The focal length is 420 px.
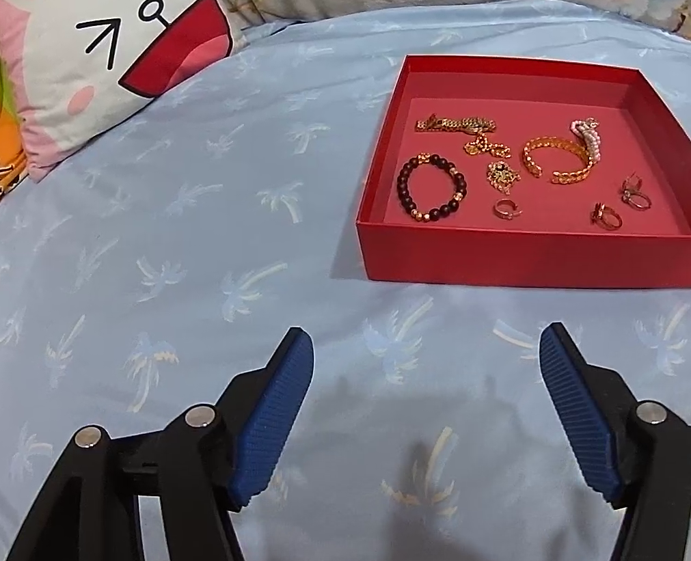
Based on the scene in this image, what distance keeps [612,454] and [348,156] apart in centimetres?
32.7

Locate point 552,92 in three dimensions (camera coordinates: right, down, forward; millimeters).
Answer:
(204, -186, 353)

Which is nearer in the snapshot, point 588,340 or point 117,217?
point 588,340

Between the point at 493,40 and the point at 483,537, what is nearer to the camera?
the point at 483,537

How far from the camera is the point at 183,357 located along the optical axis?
0.249 meters

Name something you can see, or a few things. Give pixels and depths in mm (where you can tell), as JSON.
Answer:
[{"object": "dark bead bracelet", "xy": [432, 188]}, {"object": "gold cuff bracelet", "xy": [558, 160]}, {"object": "gold chain", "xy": [456, 124]}, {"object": "cat-face cushion", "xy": [116, 29], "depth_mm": 410}, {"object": "shallow red box", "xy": [532, 257], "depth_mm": 217}]

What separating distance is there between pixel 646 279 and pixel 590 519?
5.91 inches

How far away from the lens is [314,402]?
0.220 meters

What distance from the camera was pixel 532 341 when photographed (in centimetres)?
21.8

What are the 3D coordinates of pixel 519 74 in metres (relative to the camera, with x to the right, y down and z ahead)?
(0.165, -0.200, 0.349)

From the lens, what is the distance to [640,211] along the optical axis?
25.7cm

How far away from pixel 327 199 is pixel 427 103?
0.531ft

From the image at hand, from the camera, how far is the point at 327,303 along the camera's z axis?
0.259 m

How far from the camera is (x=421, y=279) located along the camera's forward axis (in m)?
0.253

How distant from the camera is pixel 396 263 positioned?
0.805ft

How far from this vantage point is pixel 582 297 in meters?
0.228

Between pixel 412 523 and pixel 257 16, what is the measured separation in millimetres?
702

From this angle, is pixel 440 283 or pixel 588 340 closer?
pixel 588 340
